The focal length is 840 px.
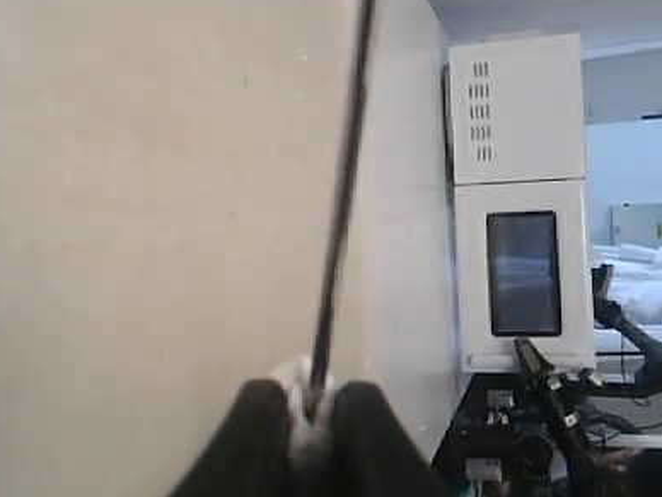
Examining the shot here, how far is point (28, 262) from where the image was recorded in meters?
0.328

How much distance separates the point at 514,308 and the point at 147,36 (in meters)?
1.271

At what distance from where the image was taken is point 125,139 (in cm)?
41.1

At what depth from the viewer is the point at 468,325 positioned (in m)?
1.632

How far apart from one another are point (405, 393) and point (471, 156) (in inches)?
24.41

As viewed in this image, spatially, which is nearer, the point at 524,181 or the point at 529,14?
the point at 524,181

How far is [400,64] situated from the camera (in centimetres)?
117.3

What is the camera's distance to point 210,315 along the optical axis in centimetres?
49.9

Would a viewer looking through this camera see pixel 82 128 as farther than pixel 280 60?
No

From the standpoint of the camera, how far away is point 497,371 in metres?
1.747

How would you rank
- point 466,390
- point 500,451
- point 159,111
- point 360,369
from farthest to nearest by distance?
point 466,390, point 500,451, point 360,369, point 159,111

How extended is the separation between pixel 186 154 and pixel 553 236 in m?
1.201

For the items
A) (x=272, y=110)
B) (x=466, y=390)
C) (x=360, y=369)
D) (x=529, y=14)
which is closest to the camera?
(x=272, y=110)

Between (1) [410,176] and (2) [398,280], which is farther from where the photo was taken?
(1) [410,176]

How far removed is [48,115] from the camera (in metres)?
0.348

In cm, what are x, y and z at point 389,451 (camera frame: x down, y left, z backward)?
(2.3, -0.7, -9.5)

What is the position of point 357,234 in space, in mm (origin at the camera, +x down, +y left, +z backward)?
(-15, -28, -885)

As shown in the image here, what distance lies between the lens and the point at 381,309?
3.220 ft

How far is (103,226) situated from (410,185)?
85.3 cm

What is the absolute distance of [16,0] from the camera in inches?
13.00

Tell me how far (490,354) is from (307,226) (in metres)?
1.006

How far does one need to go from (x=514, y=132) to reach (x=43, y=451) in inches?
52.54

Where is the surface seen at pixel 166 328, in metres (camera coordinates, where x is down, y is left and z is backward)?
(0.042, 0.087, -0.442)
